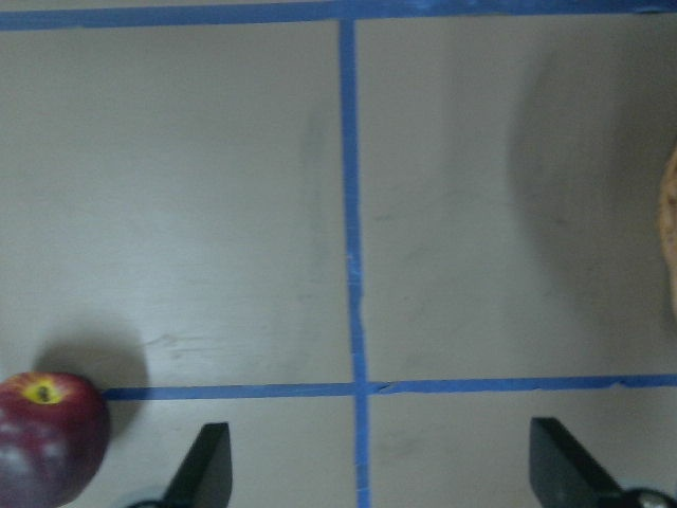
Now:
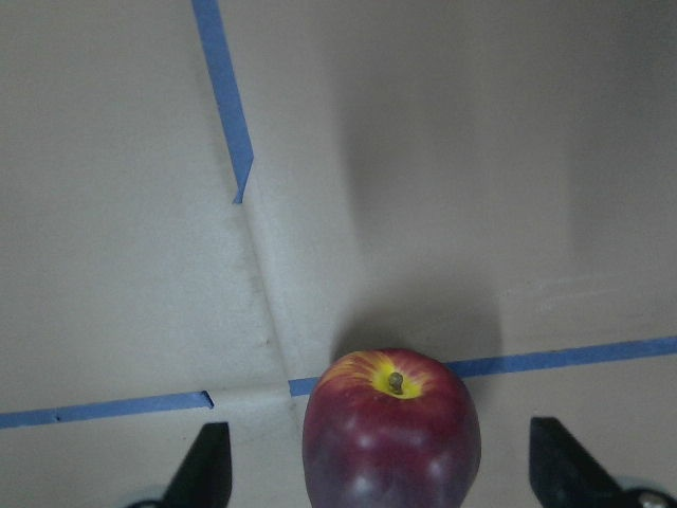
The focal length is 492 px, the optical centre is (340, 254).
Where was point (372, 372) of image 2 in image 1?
[30, 384]
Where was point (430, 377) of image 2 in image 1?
[70, 392]
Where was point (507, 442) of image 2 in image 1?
[157, 452]
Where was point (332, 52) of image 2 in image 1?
[26, 177]
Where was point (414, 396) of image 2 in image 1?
[52, 402]
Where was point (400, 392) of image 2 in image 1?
[46, 399]
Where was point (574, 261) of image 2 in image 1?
[189, 327]
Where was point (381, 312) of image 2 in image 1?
[63, 347]
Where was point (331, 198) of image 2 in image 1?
[27, 266]
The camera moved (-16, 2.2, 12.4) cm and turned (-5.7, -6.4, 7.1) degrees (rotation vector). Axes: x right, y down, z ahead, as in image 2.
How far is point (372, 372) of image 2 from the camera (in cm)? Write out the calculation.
Match in image 1: (30, 384)
Lens distortion: small
Without the rotation = (30, 384) rotated by (5.7, 6.4, -7.1) degrees = (122, 358)
Parallax in x = 122 - 372 = -250 px
Pixels from centre = 122 - 340 = -218 px
Depth = (focal length · move right - pixels from centre · move ahead) / parallax = (492 · (-16) - (-218) · 12.4) / (-250) = (-7872 - (-2703.2)) / (-250) = -5168.8 / (-250) = 20.7 cm
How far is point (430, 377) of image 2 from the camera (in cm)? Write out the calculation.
Match in image 1: (70, 392)
Lens distortion: small
Without the rotation = (70, 392) rotated by (5.7, 6.4, -7.1) degrees = (157, 361)
Parallax in x = 157 - 430 = -273 px
Pixels from centre = 157 - 340 = -183 px
Depth = (focal length · move right - pixels from centre · move ahead) / parallax = (492 · (-16) - (-183) · 12.4) / (-273) = (-7872 - (-2269.2)) / (-273) = -5602.8 / (-273) = 20.5 cm
